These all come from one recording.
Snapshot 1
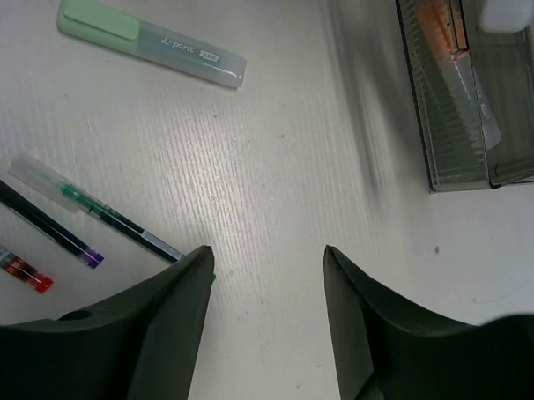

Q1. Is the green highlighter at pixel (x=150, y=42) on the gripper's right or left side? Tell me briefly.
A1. Left, no doubt.

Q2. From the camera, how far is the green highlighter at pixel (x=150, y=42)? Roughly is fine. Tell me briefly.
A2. About 0.22 metres.

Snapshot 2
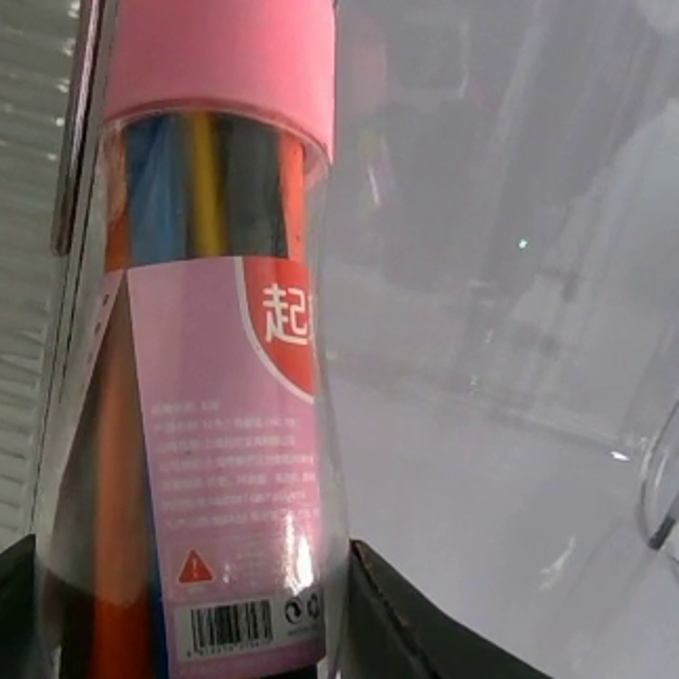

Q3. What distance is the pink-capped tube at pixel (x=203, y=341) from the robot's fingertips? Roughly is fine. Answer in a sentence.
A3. I estimate 0.05 metres.

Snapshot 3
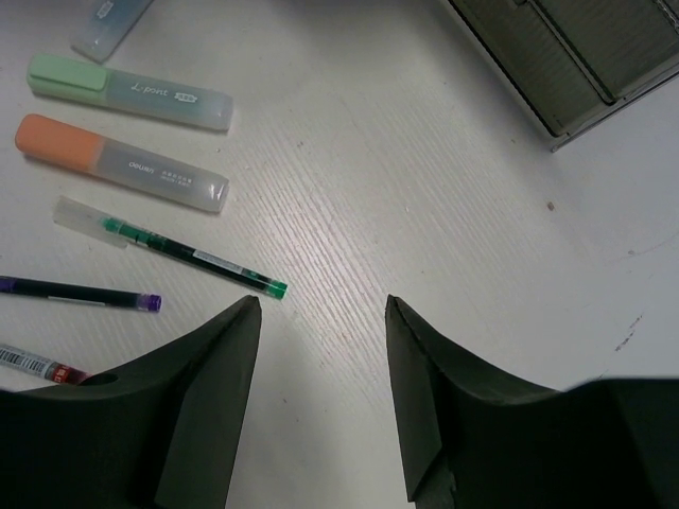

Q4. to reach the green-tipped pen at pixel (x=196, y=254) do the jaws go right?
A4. No

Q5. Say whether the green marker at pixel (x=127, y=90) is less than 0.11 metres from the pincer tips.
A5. No

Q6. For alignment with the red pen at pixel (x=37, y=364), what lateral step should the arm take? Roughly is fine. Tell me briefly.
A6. Maybe 0.16 metres left.

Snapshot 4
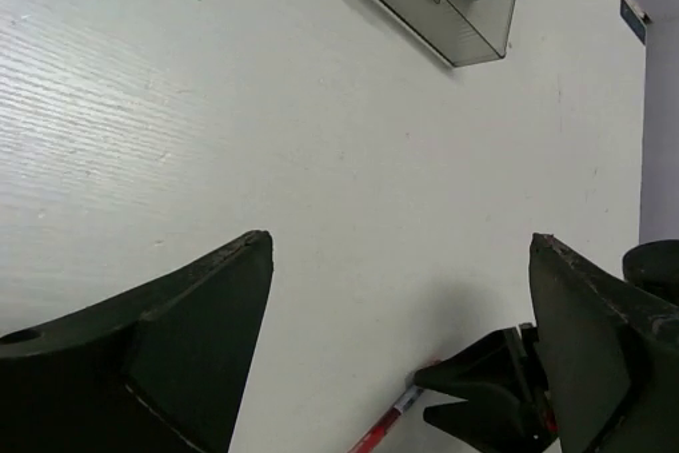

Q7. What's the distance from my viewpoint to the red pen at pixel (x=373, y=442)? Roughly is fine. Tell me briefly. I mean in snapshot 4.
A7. 0.37 metres.

